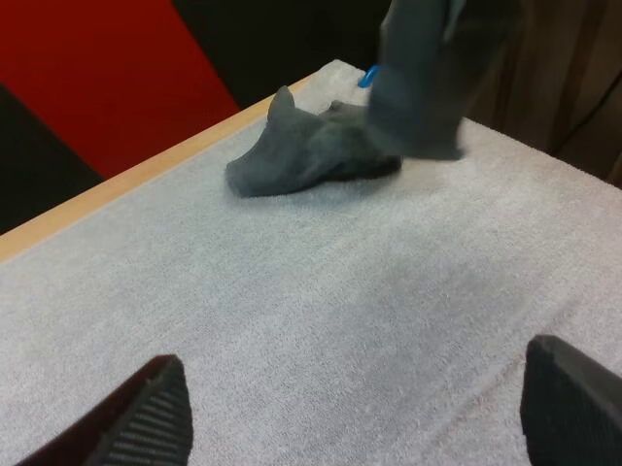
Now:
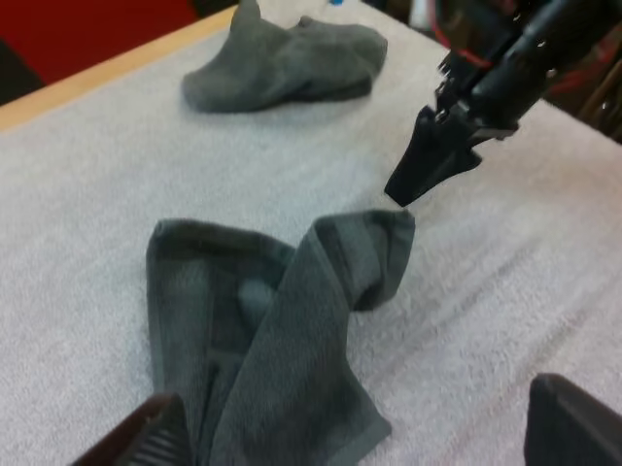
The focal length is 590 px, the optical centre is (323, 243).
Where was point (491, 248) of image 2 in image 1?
[528, 313]
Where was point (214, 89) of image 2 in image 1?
[254, 175]
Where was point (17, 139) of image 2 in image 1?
[78, 232]
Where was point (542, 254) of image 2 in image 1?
[581, 317]
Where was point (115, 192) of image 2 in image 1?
[167, 277]
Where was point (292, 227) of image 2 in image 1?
[332, 302]
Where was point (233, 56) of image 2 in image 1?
[271, 144]
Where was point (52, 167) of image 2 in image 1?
[110, 256]
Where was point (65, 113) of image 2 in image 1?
[121, 205]
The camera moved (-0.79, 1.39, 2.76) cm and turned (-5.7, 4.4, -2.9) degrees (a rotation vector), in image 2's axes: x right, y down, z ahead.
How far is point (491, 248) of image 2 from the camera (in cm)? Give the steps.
Match in image 1: (528, 313)
Lens distortion: small
Corrected for the turn = (528, 313) rotated by (5.7, -4.4, 2.9) degrees = (475, 262)
Disparity in x = 475 - 491 = -16 px
Pixels from centre = 475 - 323 = 152 px
Depth = (focal length * move right - pixels from centre * move ahead) / disparity = (590 * (-0.79) - 152 * 2.76) / (-16) = (-466.1 - 419.52) / (-16) = -885.62 / (-16) = 55.4 cm
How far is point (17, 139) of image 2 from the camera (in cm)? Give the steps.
Match in image 1: (78, 232)
Lens distortion: small
Corrected for the turn = (78, 232) rotated by (5.7, -4.4, 2.9) degrees = (23, 157)
Disparity in y = 157 - 139 = 18 px
Pixels from centre = 157 - 243 = -86 px
Depth = (focal length * move down - pixels from centre * move ahead) / disparity = (590 * 1.39 - (-86) * 2.76) / 18 = (820.1 - (-237.36)) / 18 = 1057.46 / 18 = 58.7 cm
